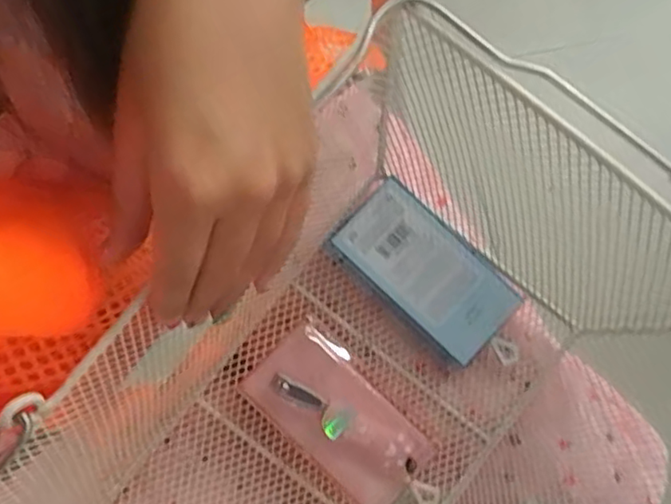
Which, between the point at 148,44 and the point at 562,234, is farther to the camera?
the point at 562,234

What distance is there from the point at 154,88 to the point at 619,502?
15.07 inches

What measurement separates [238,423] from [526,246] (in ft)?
0.718

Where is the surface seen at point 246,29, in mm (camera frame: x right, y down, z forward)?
(-30, -76, 210)

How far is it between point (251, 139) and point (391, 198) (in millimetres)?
201

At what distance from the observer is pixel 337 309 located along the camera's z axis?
1.338 ft

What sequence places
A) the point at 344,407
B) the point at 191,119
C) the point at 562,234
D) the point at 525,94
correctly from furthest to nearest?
the point at 344,407 > the point at 562,234 > the point at 525,94 > the point at 191,119

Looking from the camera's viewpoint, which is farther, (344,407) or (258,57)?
(344,407)

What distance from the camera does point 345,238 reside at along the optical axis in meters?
0.390

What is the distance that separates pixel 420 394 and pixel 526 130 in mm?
196

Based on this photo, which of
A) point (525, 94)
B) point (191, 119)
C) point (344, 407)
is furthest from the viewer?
point (344, 407)

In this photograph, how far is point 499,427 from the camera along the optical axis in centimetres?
40.2

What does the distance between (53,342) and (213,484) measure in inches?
6.18

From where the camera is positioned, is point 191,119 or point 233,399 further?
point 233,399

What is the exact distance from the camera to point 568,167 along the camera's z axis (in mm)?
292

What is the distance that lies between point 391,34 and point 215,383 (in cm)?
24.0

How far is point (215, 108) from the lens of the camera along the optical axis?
0.657 ft

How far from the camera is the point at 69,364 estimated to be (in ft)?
0.991

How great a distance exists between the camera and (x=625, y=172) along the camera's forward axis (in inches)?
10.58

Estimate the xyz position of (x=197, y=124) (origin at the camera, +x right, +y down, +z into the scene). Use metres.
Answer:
(-0.044, -0.041, 0.198)

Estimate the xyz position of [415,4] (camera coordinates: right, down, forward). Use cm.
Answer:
(3.6, -11.2, 27.7)

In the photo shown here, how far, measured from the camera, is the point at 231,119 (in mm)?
202

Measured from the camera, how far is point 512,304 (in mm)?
387
